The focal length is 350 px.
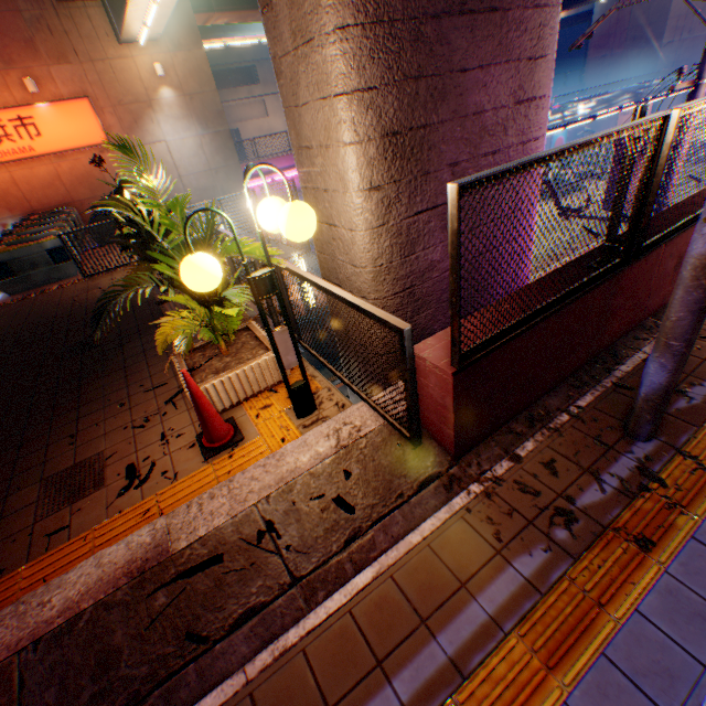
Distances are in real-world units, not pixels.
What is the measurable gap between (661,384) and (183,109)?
20036 millimetres

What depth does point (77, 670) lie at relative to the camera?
7.08 feet

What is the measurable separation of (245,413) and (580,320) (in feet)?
11.4

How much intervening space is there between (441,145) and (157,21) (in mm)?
14872

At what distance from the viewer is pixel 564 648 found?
6.47 ft

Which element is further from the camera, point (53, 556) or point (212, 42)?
point (212, 42)

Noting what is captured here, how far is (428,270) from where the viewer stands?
4266 mm

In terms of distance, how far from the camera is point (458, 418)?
2791 mm

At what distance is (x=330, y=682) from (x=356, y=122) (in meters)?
4.11

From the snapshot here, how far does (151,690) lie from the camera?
2.09 m

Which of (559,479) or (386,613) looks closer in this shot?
(386,613)

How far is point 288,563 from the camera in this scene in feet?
8.29

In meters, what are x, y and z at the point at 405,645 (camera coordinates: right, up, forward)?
(0.31, -1.75, 2.11)

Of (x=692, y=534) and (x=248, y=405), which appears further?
(x=248, y=405)

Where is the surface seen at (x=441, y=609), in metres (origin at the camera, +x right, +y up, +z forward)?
(0.56, -1.62, 2.23)

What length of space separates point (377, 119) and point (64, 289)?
9.69m

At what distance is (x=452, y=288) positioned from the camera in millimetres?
2102

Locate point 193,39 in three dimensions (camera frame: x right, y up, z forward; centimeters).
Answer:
(-685, 1348, 1516)

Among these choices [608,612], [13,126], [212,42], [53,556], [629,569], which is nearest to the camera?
[608,612]

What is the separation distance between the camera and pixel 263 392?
4062 millimetres

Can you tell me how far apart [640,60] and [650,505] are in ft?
150

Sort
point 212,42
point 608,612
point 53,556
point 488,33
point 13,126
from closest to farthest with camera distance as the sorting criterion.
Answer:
point 608,612 < point 53,556 < point 488,33 < point 13,126 < point 212,42

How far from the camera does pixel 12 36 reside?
12.6 meters
